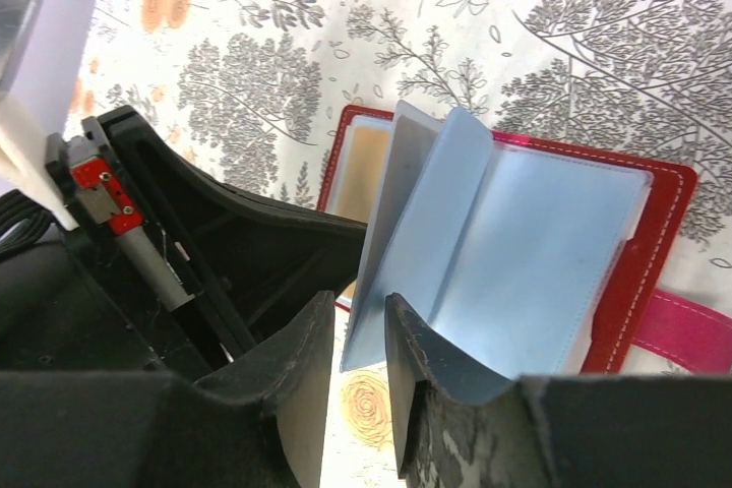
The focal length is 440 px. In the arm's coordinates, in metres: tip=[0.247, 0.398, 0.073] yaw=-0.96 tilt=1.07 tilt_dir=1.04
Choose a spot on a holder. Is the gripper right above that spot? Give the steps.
Holder: pixel (660, 219)
Spot straight below the gripper: (369, 301)
Offset right in the image ~ 0.082 m
Offset up in the image ~ 0.028 m
Image right, in the arm's axes = (cos(yaw), sin(yaw)) = (cos(-0.96), sin(-0.96)) = (0.574, -0.819)
Image up, in the arm's axes = (-sin(yaw), cos(yaw)) = (0.819, 0.574)
Move = offset right * image right + offset up * image up = 0.082 * (0.574, -0.819) + 0.028 * (0.819, 0.574) = (0.070, -0.051) m
New position = tip + move = (0.247, 0.398) + (0.070, -0.051) = (0.317, 0.347) m
Distance to move = sqrt(0.070**2 + (-0.051)**2) = 0.087 m
Lined up (within 0.02 m)? 0.087 >= 0.02, so no
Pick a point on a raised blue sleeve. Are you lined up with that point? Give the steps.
Raised blue sleeve: pixel (424, 244)
Spot straight below the gripper: (369, 301)
Offset right in the image ~ 0.011 m
Offset up in the image ~ 0.021 m
Image right, in the arm's axes = (cos(yaw), sin(yaw)) = (cos(-0.96), sin(-0.96)) = (0.574, -0.819)
Image up, in the arm's axes = (-sin(yaw), cos(yaw)) = (0.819, 0.574)
Move = offset right * image right + offset up * image up = 0.011 * (0.574, -0.819) + 0.021 * (0.819, 0.574) = (0.024, 0.003) m
New position = tip + move = (0.247, 0.398) + (0.024, 0.003) = (0.271, 0.401) m
Distance to move = sqrt(0.024**2 + 0.003**2) = 0.024 m
Lined up (within 0.02 m)? 0.024 >= 0.02, so no
